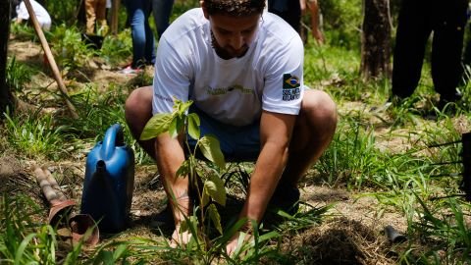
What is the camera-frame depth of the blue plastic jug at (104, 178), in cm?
256.8
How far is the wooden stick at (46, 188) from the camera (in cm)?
296.9
